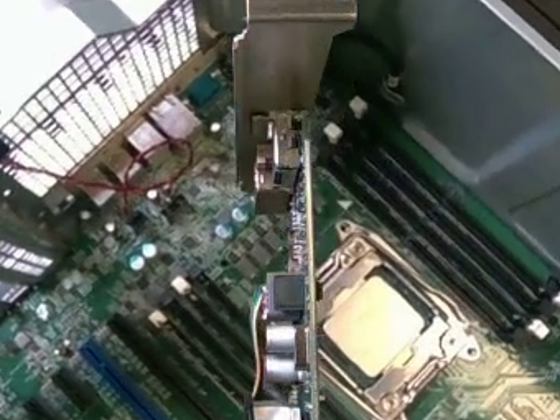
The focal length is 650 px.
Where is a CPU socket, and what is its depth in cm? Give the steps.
Location: (394, 331)
Opposite edges: (329, 378), (421, 276)
Span in the image = sqrt((421 - 329)**2 + (378 - 276)**2) = 137 px
Real span ~ 7.3 cm
Distance from the camera = focal length * real span / span in the image = 650 * 7.3 / 137 = 34.6 cm
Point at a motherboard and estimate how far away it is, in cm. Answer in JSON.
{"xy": [485, 394], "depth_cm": 34.0}
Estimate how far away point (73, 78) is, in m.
0.26
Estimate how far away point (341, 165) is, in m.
0.36
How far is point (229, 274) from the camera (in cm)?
35.3
